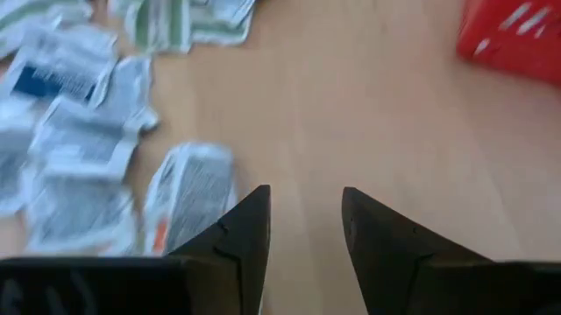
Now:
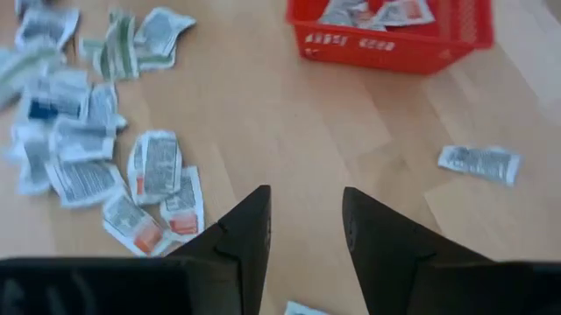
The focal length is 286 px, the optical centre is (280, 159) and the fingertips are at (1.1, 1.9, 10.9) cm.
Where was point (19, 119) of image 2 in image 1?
[3, 91]
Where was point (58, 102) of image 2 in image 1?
[63, 74]
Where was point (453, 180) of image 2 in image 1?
out of view
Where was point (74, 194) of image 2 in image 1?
[54, 230]
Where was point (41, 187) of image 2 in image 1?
[9, 208]
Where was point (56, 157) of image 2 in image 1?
[39, 163]
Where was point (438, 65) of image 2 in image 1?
out of view
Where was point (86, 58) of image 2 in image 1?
[117, 12]
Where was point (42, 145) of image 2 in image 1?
[24, 139]
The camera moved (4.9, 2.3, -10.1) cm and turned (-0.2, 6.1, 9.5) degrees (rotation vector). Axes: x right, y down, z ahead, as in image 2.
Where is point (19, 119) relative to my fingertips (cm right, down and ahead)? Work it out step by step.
In image 1: (3, 91)
Lens distortion: small
Without the rotation = (3, 91) rotated by (0.2, -6.1, -9.5) degrees = (-72, 137)
Shift in x = -72 - 19 = -91 px
Pixels from centre = -72 - 280 = -352 px
Depth = (focal length * move right - pixels from centre * move ahead) / shift = (286 * 4.9 - (-352) * (-10.1)) / (-91) = (1401.4 - 3555.2) / (-91) = -2153.8 / (-91) = 23.7 cm
Right of the camera: about -21.9 cm
Down from the camera: about -3.4 cm
Offset = (right, down, depth) - fingertips = (-21.9, -3.4, 23.7) - (1.1, 1.9, 10.9) = (-23.0, -5.3, 12.8) cm
Between the fingers? no
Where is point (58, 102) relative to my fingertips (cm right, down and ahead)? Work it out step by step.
In image 1: (63, 74)
Lens distortion: small
Without the rotation = (63, 74) rotated by (0.2, -6.1, -9.5) degrees = (-2, 108)
Shift in x = -2 - 58 = -60 px
Pixels from centre = -2 - 280 = -282 px
Depth = (focal length * move right - pixels from centre * move ahead) / shift = (286 * 4.9 - (-282) * (-10.1)) / (-60) = (1401.4 - 2848.2) / (-60) = -1446.8 / (-60) = 24.1 cm
Right of the camera: about -19.0 cm
Down from the camera: about -4.9 cm
Offset = (right, down, depth) - fingertips = (-19.0, -4.9, 24.1) - (1.1, 1.9, 10.9) = (-20.1, -6.8, 13.2) cm
Between the fingers? no
